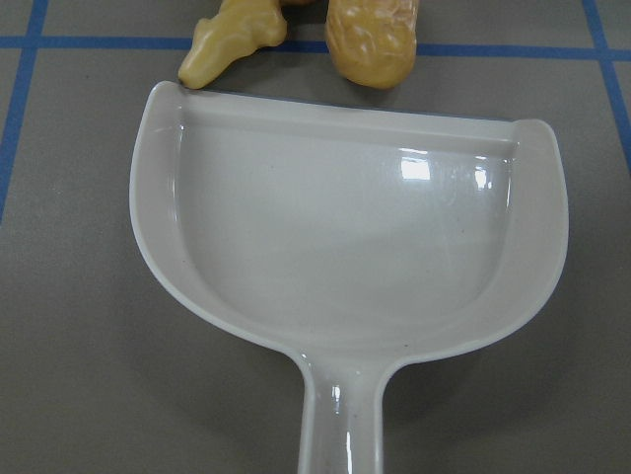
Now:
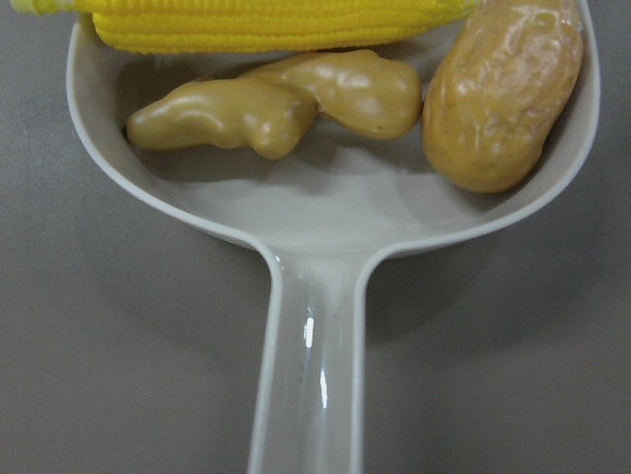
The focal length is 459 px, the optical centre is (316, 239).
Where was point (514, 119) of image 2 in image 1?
moved
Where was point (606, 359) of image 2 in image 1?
[589, 445]
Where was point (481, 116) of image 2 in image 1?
moved
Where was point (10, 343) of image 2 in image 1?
[60, 447]
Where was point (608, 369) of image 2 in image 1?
[592, 454]
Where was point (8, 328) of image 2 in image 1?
[58, 432]
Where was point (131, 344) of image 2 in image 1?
[172, 444]
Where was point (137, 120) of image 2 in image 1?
moved
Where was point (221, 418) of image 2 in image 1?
out of view
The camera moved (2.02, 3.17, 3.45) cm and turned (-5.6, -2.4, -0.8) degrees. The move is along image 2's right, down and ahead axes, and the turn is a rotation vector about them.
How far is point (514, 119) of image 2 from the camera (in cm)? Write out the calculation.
Same point in image 1: it moved, so can't triangulate
Depth by eye ≈ 18.2 cm
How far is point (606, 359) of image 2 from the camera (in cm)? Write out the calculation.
Same point in image 1: (589, 445)
Lens distortion: small
Corrected for the turn = (589, 445) rotated by (5.6, 2.4, 0.8) degrees = (602, 401)
Parallax in y = 401 - 359 = 42 px
Pixels from centre = 401 - 239 = 162 px
Depth = (focal length * move down - pixels from centre * move ahead) / parallax = (459 * 3.17 - 162 * 3.45) / 42 = (1455.03 - 558.9) / 42 = 896.13 / 42 = 21.3 cm
